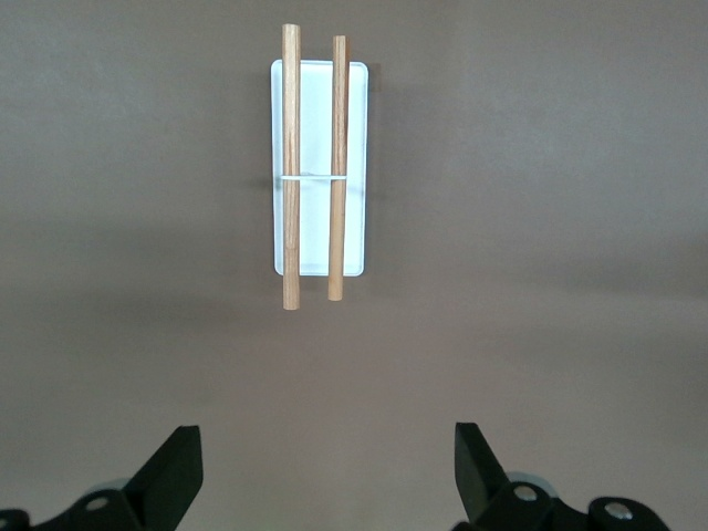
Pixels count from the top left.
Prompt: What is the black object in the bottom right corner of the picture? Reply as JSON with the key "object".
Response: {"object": "gripper finger"}

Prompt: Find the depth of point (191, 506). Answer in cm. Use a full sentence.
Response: The image puts point (191, 506) at a depth of 58.7 cm.

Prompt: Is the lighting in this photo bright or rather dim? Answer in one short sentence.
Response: The lighting is rather dim and soft.

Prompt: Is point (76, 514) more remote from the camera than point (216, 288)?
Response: No.

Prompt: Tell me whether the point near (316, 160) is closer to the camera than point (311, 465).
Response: Yes.

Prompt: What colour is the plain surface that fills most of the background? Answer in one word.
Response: Grey

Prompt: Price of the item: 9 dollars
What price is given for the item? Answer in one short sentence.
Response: The item's price is 9 dollars.

